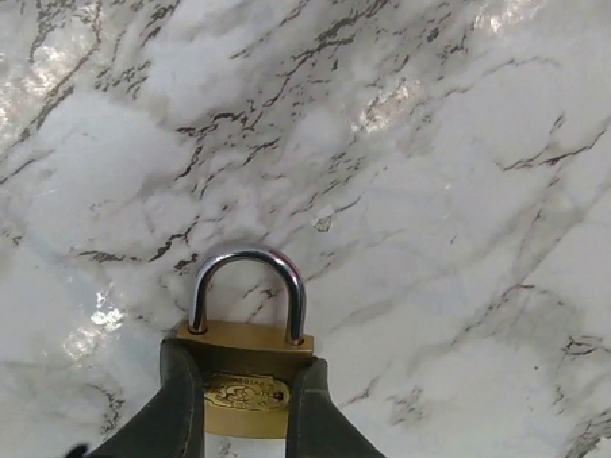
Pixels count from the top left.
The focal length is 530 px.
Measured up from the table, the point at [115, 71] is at 0 millimetres.
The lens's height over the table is 129 millimetres.
